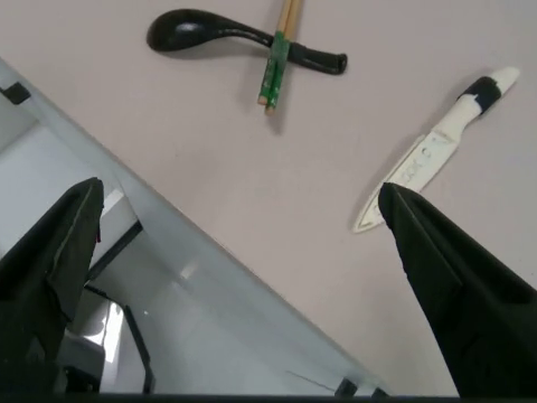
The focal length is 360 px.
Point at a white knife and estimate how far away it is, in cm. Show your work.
Position in the image: (433, 149)
Edges: (419, 136), (446, 160)
Apparent size = sqrt((446 - 419)**2 + (160 - 136)**2) = 36 px
Physical size ~ 2.7 cm
Depth = focal length * physical size / apparent size = 360 * 2.7 / 36 = 27.0 cm
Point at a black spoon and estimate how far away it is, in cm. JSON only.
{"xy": [185, 28], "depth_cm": 29.7}
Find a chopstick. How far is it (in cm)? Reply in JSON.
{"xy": [276, 46], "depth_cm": 29.4}
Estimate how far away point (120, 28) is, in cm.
33.0
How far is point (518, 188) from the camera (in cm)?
28.3
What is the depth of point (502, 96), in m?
0.310
